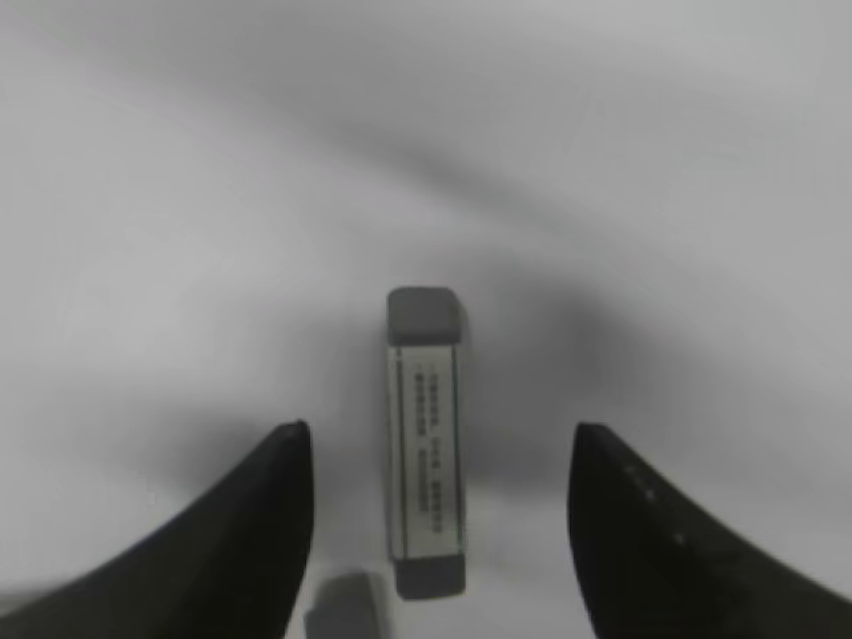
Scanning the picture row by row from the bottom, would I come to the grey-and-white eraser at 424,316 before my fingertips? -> No.
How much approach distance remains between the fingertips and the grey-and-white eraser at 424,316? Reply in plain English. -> Roughly 3.3 centimetres.
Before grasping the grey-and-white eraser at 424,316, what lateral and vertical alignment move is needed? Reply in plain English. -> 0.3 centimetres left and 2.0 centimetres up, then it's aligned.
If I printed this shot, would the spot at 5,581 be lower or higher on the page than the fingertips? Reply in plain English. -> In the shot, the spot at 5,581 appears lower than the fingertips.
